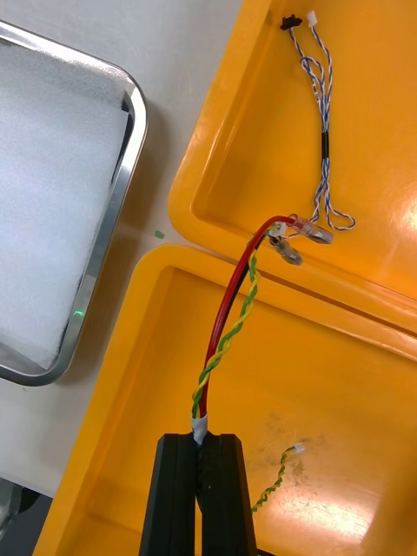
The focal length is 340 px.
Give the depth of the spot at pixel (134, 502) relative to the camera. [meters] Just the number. 0.327
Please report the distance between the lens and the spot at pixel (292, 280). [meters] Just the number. 0.216
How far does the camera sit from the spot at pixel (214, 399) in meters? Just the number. 0.303
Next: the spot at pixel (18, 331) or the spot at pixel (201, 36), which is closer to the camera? spot at pixel (201, 36)
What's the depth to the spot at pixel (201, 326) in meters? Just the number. 0.294
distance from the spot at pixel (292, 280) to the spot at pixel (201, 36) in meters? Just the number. 0.198
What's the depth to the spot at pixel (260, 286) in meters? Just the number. 0.218
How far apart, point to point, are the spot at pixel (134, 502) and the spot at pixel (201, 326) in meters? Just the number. 0.190
